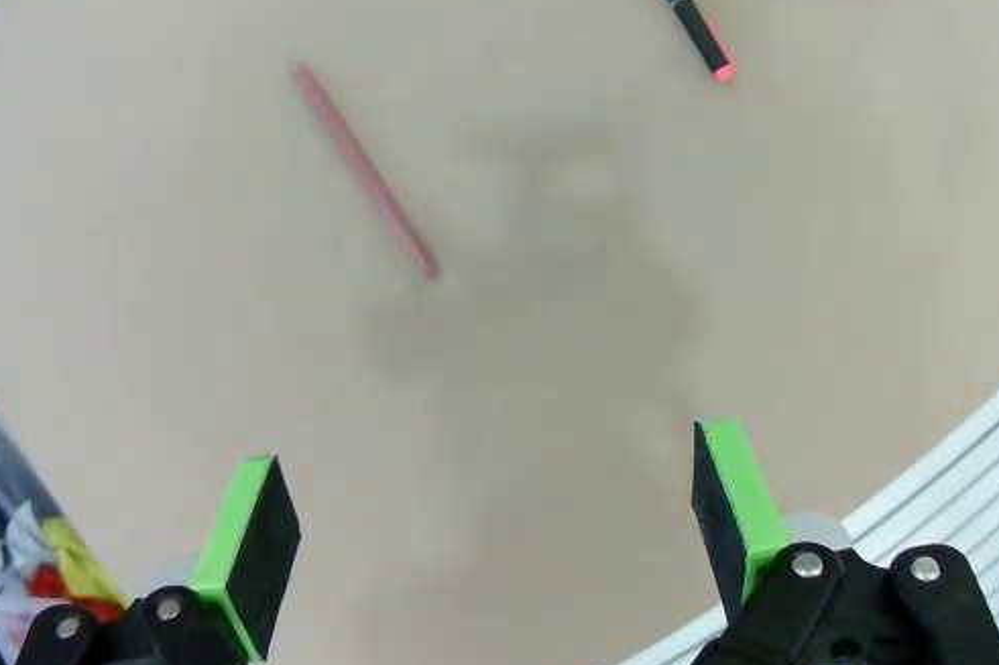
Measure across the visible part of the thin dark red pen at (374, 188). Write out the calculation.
Real size ≈ 14.4 cm
Edges: (294, 63), (432, 277)
Size in the image = √((432 - 294)² + (277 - 63)²) = 255 px
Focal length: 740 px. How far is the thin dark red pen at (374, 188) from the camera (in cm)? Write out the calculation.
Distance = focal length · real size / size in the image = 740 · 14.4 / 255 = 41.8 cm
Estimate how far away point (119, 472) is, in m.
0.431
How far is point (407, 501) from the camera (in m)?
0.409
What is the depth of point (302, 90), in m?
0.402
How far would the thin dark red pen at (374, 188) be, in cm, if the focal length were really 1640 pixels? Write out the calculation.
Distance = focal length · real size / size in the image = 1640 · 14.4 / 255 = 92.6 cm
